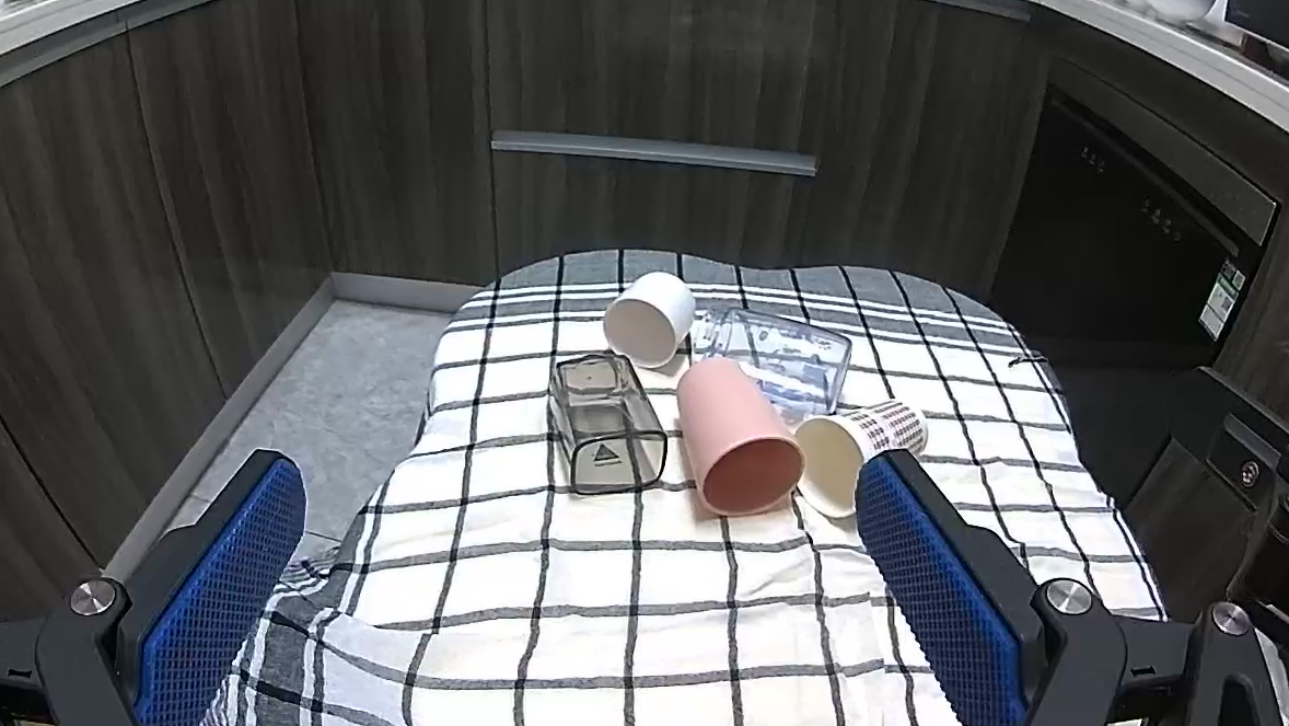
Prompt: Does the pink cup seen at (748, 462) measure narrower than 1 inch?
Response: No

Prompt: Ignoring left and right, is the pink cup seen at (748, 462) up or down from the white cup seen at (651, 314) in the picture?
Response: Down

